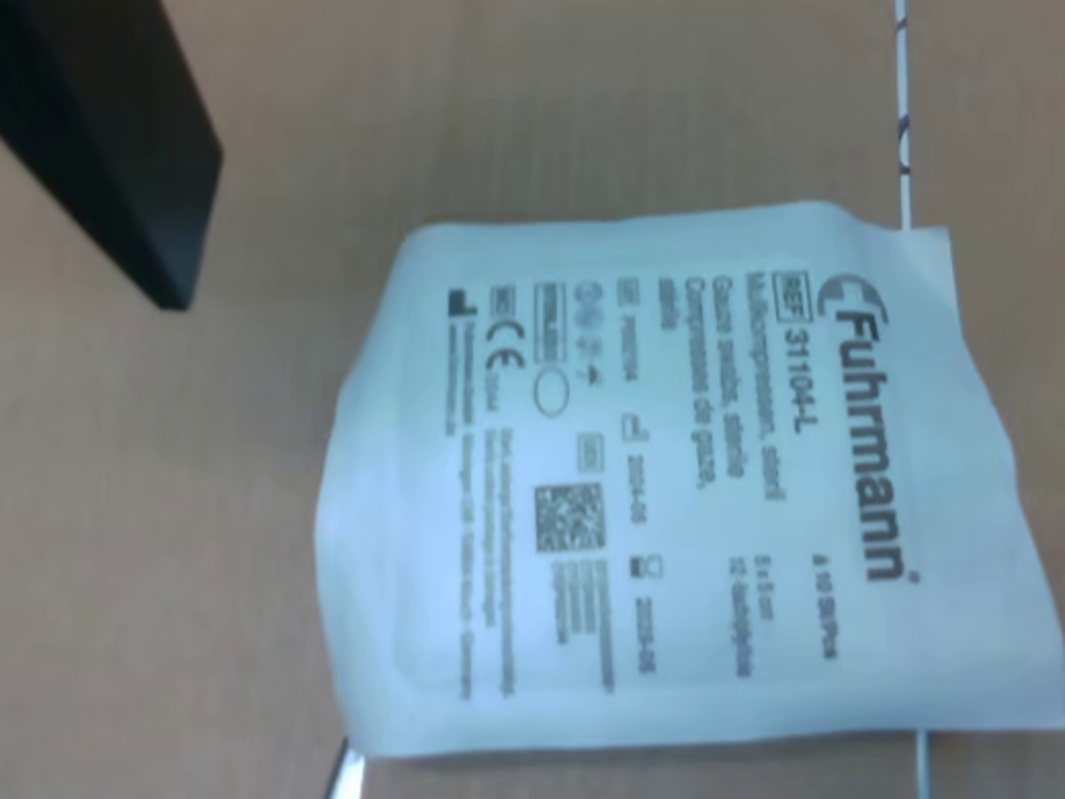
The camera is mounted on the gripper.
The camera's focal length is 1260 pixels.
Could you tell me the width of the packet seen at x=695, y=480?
8.8 centimetres
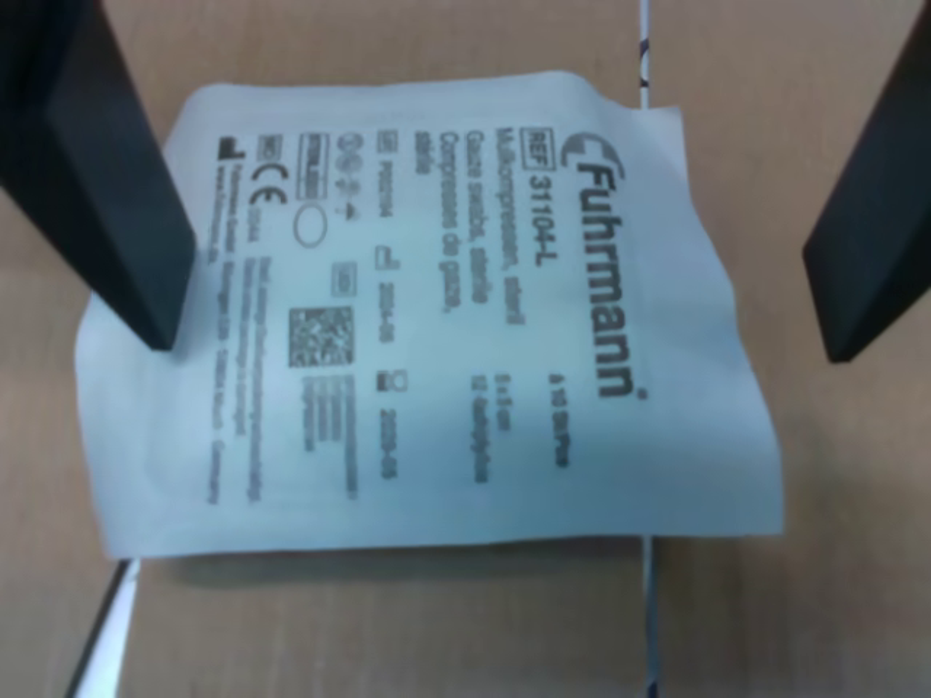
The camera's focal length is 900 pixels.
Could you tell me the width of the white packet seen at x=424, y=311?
8.7 centimetres
